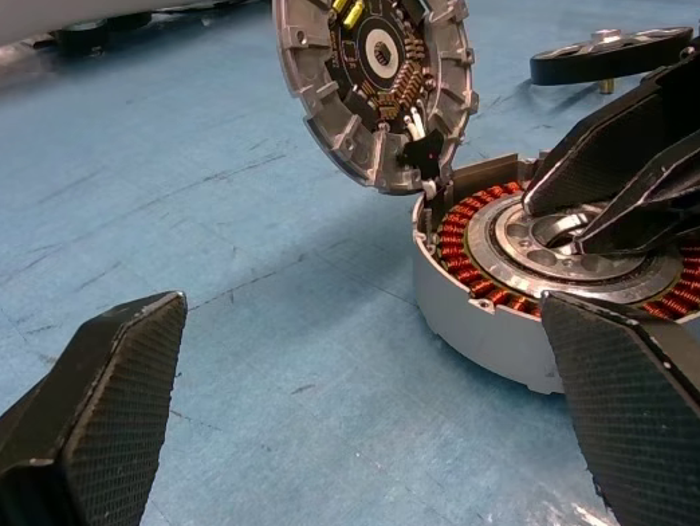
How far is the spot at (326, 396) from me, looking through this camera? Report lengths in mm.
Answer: Somewhere near 156 mm.
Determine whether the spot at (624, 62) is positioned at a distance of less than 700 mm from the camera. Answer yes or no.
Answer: Yes.
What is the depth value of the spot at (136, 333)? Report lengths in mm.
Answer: About 79 mm from the camera.
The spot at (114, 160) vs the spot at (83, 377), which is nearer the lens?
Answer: That's the spot at (83, 377).
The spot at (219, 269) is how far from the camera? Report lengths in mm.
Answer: Around 209 mm.
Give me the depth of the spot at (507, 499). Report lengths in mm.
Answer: About 129 mm.
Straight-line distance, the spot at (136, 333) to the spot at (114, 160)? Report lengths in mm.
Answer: Looks like 254 mm.
